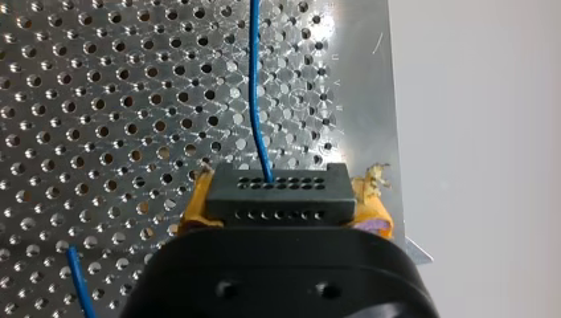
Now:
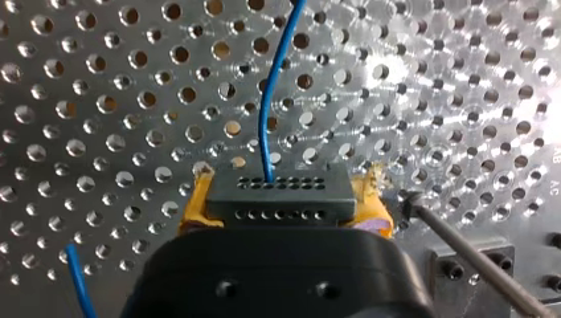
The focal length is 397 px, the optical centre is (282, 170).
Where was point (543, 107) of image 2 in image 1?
hidden
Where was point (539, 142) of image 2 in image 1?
hidden
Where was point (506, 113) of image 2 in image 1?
hidden
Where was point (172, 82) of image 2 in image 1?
[72, 181]
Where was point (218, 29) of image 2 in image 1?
[106, 147]
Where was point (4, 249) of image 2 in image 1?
out of view
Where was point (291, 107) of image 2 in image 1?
[158, 197]
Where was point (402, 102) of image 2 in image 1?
hidden
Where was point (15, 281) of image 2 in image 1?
out of view
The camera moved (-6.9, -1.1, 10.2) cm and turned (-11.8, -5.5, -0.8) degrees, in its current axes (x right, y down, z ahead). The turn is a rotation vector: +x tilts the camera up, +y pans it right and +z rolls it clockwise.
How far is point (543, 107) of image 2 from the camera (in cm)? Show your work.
In image 1: hidden, so can't triangulate
Depth ≈ 21.9 cm
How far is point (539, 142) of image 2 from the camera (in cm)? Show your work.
In image 1: hidden, so can't triangulate
Depth ≈ 22.5 cm
